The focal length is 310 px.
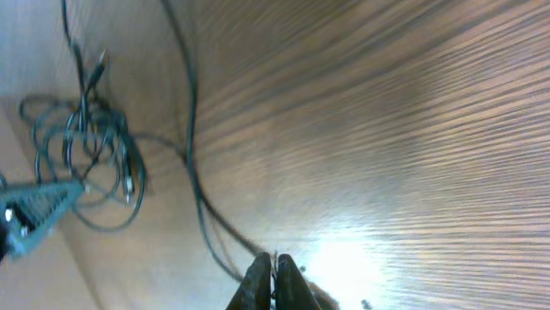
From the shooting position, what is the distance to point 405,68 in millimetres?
115

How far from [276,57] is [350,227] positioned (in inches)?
3.71

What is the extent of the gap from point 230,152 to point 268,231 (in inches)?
2.34

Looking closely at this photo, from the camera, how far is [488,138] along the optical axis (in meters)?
0.104

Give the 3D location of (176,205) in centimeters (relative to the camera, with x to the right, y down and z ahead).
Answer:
(-9.5, 4.8, 29.6)

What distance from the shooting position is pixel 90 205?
21.59 inches

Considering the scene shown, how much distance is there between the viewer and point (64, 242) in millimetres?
890

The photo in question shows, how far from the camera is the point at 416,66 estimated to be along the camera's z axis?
0.368 ft

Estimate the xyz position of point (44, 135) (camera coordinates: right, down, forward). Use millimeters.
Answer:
(-471, -41, 626)

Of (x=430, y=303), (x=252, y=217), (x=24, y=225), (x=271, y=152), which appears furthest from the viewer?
(x=24, y=225)

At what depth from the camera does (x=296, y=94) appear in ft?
0.505

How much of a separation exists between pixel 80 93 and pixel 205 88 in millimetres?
263

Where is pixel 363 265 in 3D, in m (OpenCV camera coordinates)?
(0.047, 0.058, 0.160)

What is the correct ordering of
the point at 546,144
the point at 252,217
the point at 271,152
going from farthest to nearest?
1. the point at 252,217
2. the point at 271,152
3. the point at 546,144

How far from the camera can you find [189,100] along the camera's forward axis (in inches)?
8.71

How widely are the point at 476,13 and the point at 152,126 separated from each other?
250 millimetres

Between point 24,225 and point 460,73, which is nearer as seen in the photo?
point 460,73

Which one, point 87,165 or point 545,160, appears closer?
point 545,160

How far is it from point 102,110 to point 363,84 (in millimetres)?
324

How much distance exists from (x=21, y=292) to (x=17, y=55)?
62.5 centimetres

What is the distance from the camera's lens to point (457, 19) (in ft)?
0.325

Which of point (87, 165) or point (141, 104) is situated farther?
point (87, 165)

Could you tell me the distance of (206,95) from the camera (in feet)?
0.675
